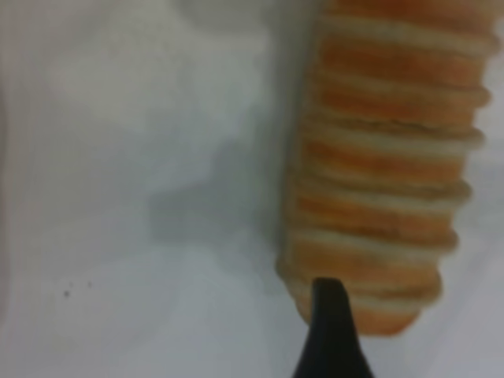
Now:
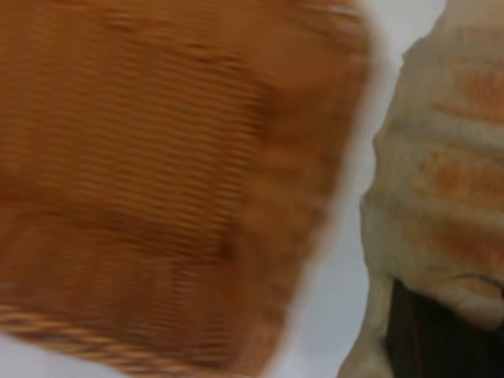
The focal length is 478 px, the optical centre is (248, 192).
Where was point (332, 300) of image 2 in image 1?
[127, 258]
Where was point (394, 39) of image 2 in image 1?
out of view
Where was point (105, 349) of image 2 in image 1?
out of view
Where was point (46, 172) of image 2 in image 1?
out of view
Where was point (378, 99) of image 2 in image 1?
out of view
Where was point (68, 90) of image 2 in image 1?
out of view
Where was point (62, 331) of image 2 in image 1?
out of view
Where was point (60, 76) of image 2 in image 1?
out of view
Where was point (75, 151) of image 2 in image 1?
out of view
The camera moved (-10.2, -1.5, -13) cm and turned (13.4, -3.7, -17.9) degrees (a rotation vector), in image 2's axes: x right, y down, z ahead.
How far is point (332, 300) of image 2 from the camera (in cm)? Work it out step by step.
In image 1: (127, 258)
Lens distortion: small
Corrected for the turn = (127, 258) rotated by (-13.4, 3.7, 17.9) degrees = (121, 336)
Disparity in x = 121 - 332 = -211 px
Pixels from centre = 121 - 248 = -127 px
Depth = (focal length · move right - pixels from centre · move ahead) / disparity = (478 · (-10.2) - (-127) · (-13)) / (-211) = (-4875.6 - 1651) / (-211) = -6526.6 / (-211) = 30.9 cm
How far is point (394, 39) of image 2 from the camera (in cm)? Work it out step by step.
In image 1: out of view, so can't triangulate
Depth by eye ≈ 29.4 cm
